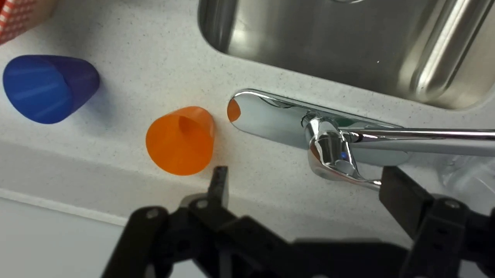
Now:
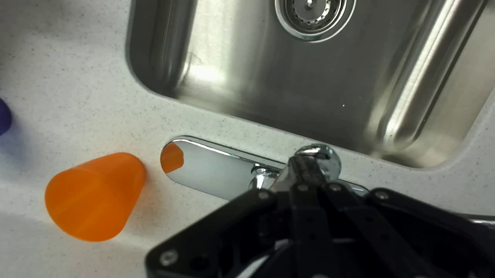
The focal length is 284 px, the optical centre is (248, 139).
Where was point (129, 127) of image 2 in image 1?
[200, 83]
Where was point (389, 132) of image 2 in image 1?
[421, 84]
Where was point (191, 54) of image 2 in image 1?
[238, 20]
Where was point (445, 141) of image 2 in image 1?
[476, 86]
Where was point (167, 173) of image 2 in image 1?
[232, 123]
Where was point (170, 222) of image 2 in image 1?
[233, 167]
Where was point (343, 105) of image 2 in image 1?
[378, 61]
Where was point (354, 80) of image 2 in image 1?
[388, 37]
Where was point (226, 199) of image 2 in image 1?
[282, 143]
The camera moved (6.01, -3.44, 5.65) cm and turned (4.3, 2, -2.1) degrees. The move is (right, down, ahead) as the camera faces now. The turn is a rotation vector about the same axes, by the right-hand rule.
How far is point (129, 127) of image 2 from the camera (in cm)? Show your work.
Match in image 1: (200, 83)
Lens distortion: small
With the camera's turn undone = (200, 83) rotated by (-4.3, -2, 2.1) degrees = (192, 103)
Disparity in x = 192 - 129 = 63 px
Pixels from centre = 192 - 248 = -56 px
Depth = (focal length * move right - pixels from centre * move ahead) / disparity = (284 * 6.01 - (-56) * 5.65) / 63 = (1706.84 - (-316.4)) / 63 = 2023.24 / 63 = 32.1 cm
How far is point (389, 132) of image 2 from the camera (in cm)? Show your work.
Match in image 1: (421, 84)
Lens distortion: small
With the camera's turn undone = (421, 84) rotated by (-4.3, -2, 2.1) degrees = (407, 113)
Disparity in y = 113 - 132 = -19 px
Pixels from centre = 113 - 139 = -26 px
Depth = (focal length * move down - pixels from centre * move ahead) / disparity = (284 * (-3.44) - (-26) * 5.65) / (-19) = (-976.96 - (-146.9)) / (-19) = -830.06 / (-19) = 43.7 cm
